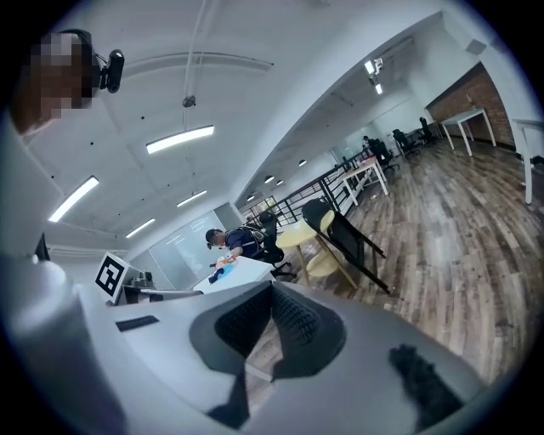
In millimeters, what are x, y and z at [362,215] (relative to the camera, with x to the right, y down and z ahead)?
(1626, -52, 2114)

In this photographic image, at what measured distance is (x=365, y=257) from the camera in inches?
48.73

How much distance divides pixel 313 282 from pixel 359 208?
6.397 ft

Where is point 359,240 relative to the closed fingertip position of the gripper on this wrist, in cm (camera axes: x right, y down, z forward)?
(80.1, 15.5, 97.0)

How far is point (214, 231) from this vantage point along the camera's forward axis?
5.243 feet

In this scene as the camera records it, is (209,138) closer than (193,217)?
Yes

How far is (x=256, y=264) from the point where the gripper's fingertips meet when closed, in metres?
0.786

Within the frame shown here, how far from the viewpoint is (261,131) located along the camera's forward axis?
2.822 metres

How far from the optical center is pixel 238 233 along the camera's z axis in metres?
1.615

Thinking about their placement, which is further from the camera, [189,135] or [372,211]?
[372,211]

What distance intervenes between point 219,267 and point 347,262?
139.2 centimetres

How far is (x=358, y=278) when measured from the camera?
1064mm

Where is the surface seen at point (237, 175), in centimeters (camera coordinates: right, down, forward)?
(-146.0, -165.7, 470.5)

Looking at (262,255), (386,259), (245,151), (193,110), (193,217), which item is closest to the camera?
(386,259)

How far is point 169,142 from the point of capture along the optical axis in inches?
60.36

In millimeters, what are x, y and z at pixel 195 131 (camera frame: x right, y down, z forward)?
(-1344, -1475, 1714)

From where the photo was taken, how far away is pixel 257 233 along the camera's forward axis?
68.02 inches

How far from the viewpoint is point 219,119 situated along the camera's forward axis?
2.534m

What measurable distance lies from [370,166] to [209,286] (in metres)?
3.137

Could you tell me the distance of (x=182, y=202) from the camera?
397.7 cm

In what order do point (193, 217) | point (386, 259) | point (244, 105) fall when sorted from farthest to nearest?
point (193, 217) → point (244, 105) → point (386, 259)

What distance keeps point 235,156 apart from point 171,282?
5.543 metres

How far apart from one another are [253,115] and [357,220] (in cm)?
336.7

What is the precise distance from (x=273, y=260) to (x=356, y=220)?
1648 millimetres

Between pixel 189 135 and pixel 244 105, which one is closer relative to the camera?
pixel 189 135

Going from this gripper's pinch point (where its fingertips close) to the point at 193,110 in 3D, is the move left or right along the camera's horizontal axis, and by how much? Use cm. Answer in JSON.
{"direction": "left", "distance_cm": 168.6}

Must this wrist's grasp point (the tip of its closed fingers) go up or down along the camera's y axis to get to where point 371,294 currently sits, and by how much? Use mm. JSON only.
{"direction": "down", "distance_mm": 584}
